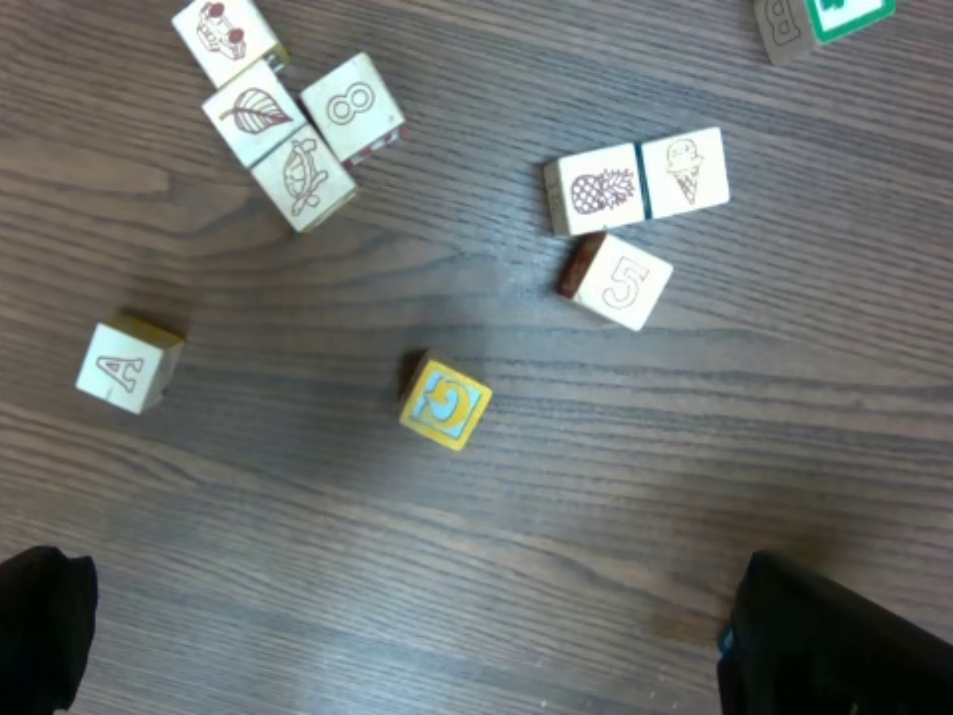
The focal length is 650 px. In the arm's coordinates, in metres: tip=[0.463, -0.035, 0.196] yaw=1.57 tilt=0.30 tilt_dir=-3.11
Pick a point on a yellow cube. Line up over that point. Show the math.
Yellow cube: at (447, 398)
Spot straight below the gripper: (391, 366)
Gap right in the picture: about 0.024 m
Gap up in the picture: about -0.008 m
Picture right, in the arm's axes = (cos(yaw), sin(yaw)) = (cos(1.57), sin(1.57)) = (0.001, 1.000)
Picture up, in the arm's axes = (-sin(yaw), cos(yaw)) = (-1.000, 0.001)
Move = gap right * picture right + gap up * picture up = 0.024 * (0.001, 1.000) + (-0.008) * (-1.000, 0.001) = (0.008, 0.024) m
New position = tip + move = (0.463, -0.035) + (0.008, 0.024) = (0.471, -0.011) m
Distance to move = sqrt(0.008^2 + 0.024^2) = 0.025 m
Lined up before the move (within 0.02 m)? 0.025 >= 0.02, so no
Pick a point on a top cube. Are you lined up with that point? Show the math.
Top cube: at (221, 42)
Spot straight below the gripper: (391, 366)
Gap right in the picture: about -0.065 m
Gap up in the picture: about 0.129 m
Picture right, in the arm's axes = (cos(yaw), sin(yaw)) = (cos(1.57), sin(1.57)) = (0.001, 1.000)
Picture up, in the arm's axes = (-sin(yaw), cos(yaw)) = (-1.000, 0.001)
Move = gap right * picture right + gap up * picture up = -0.065 * (0.001, 1.000) + 0.129 * (-1.000, 0.001) = (-0.129, -0.065) m
New position = tip + move = (0.463, -0.035) + (-0.129, -0.065) = (0.334, -0.100) m
Distance to move = sqrt((-0.129)^2 + (-0.065)^2) = 0.144 m
Lined up (within 0.02 m)? 0.144 >= 0.02, so no
